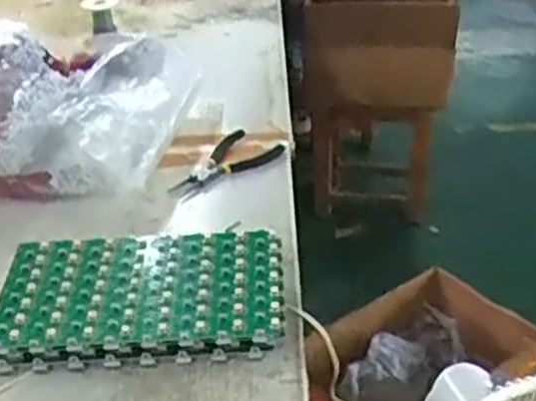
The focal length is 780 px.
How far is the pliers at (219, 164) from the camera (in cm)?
92.4
